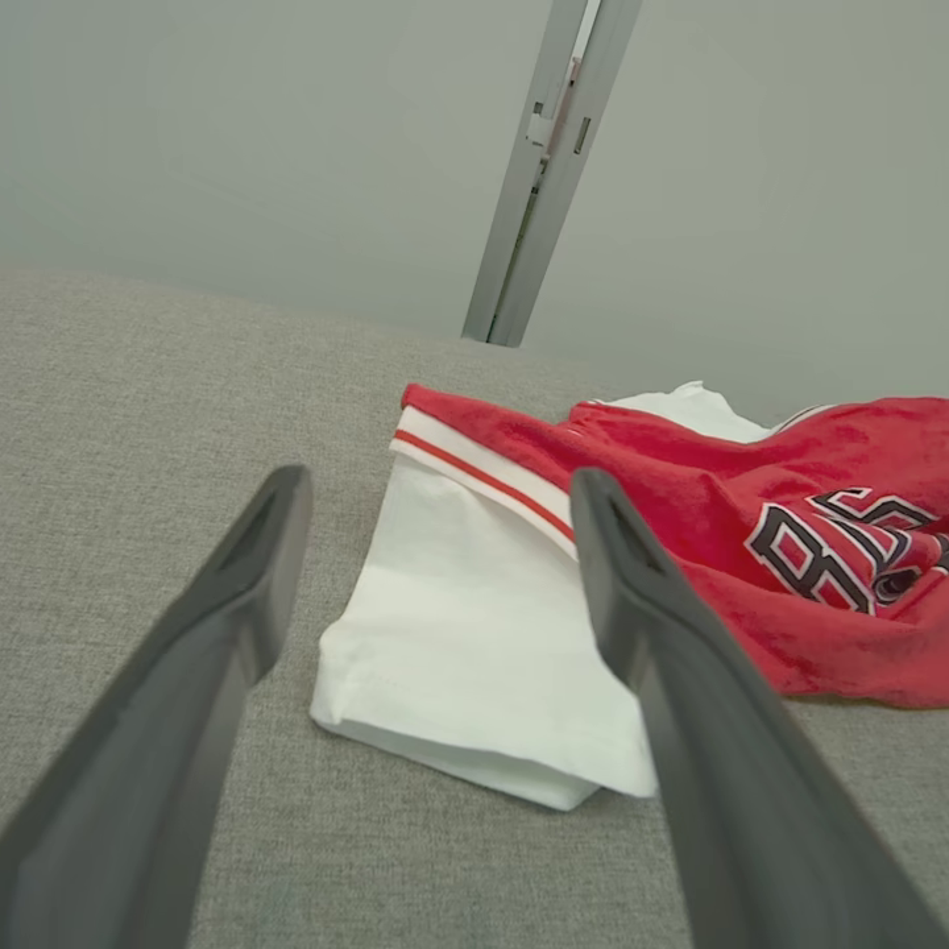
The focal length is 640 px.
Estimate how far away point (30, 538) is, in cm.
21.9
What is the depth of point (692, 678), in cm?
6.9
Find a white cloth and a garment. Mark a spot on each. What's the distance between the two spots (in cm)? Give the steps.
White cloth: at (464, 680), depth ≈ 19.6 cm
Garment: at (927, 555), depth ≈ 26.3 cm
Offset across the image ≈ 20.0 cm
Depth offset = 26.3 - 19.6 = 6.7 cm
Total distance = √(offset across the image² + depth offset²) = √(20.0² + 6.7²) = 21.1 cm
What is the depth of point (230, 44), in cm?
58.4
